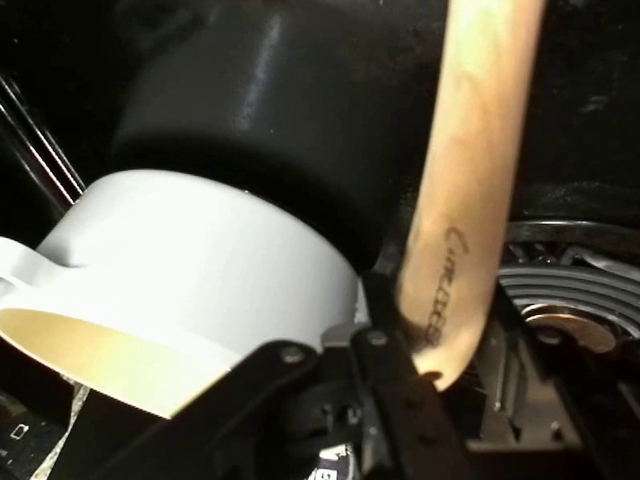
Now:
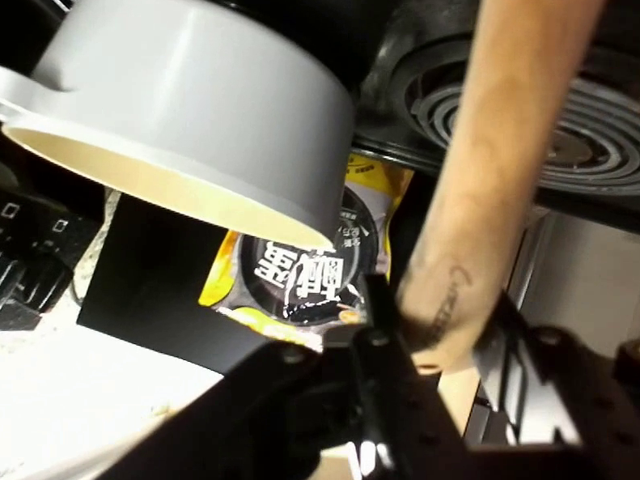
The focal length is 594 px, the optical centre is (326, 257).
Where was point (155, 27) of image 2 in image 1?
[174, 208]
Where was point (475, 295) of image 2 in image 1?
moved
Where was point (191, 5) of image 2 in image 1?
[212, 189]
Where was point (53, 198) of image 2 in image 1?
[14, 397]
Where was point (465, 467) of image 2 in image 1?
on the gripper
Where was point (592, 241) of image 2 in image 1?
hidden
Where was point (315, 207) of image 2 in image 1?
hidden
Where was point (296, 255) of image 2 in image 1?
hidden
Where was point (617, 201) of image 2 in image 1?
hidden
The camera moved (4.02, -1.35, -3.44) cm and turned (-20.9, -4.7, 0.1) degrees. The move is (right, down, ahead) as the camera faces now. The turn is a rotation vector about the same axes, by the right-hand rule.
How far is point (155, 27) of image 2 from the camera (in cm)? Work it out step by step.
Same point in image 1: (174, 208)
Lens distortion: small
Corrected for the turn = (174, 208) rotated by (20.9, 4.7, -0.1) degrees = (212, -24)
Shift in x = 212 − 155 = 57 px
Pixels from centre = 212 − 326 = -114 px
Depth = (focal length × move right − pixels from centre × move ahead) / shift = (594 × 4.02 − (-114) × (-3.44)) / 57 = (2387.88 − 392.16) / 57 = 1995.72 / 57 = 35.0 cm
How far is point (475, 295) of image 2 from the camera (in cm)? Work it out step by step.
Same point in image 1: it moved, so can't triangulate
Depth ≈ 14.6 cm
